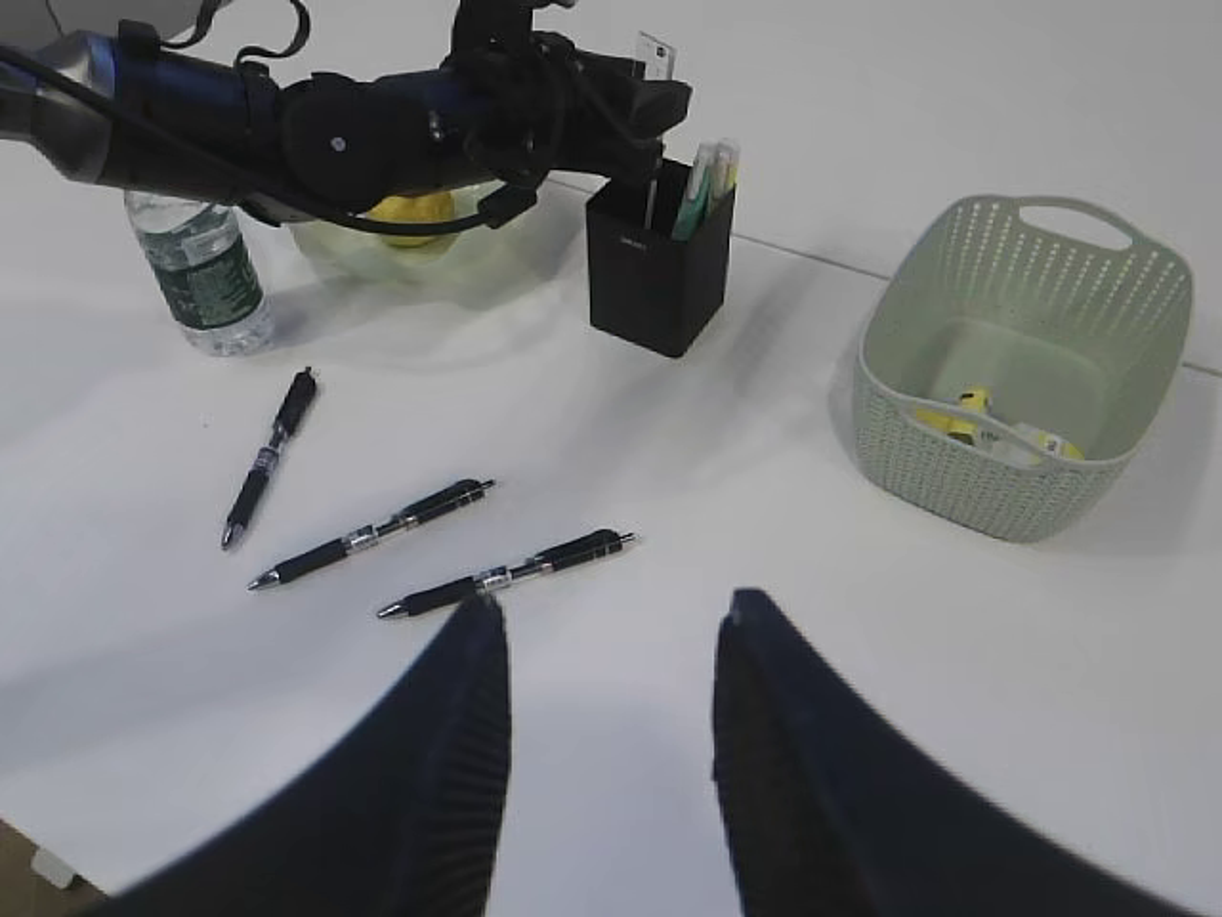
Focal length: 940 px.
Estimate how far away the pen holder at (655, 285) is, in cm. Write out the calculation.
True size ≈ 12.3 cm
Opposite edges: (646, 346), (665, 162)
Size in the image = √((665 − 646)² + (346 − 162)²) = 185 px
Distance from the camera = focal length × true size ÷ size in the image = 940 × 12.3 ÷ 185 = 62.5 cm
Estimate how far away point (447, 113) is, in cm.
45.7
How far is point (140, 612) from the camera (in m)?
0.520
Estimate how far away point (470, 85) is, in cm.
46.5
